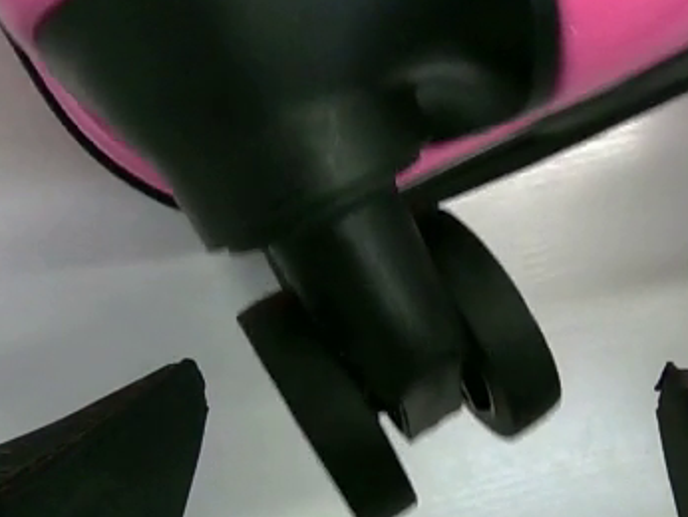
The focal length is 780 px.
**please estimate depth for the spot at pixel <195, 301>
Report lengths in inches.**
13.2 inches.

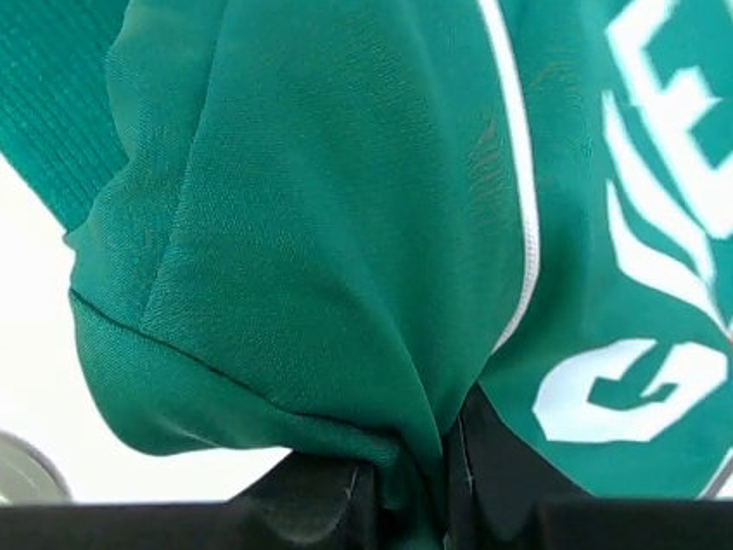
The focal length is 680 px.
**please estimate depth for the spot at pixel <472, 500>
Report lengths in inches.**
3.0 inches.

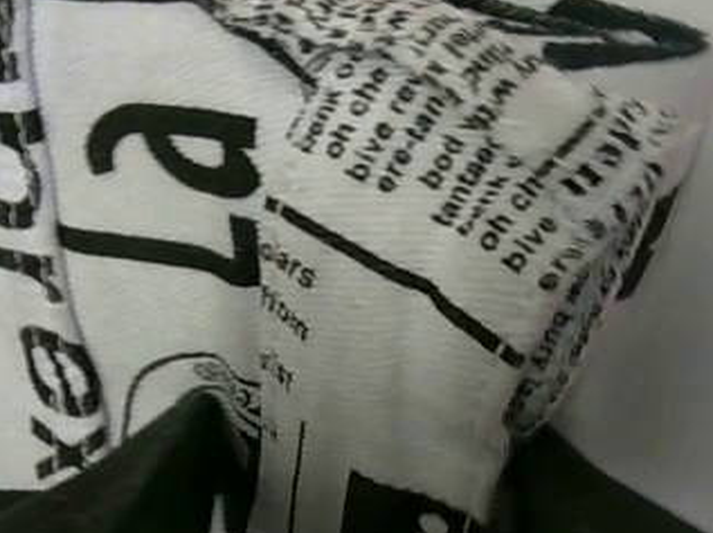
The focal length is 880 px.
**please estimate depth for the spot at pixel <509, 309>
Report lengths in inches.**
4.1 inches.

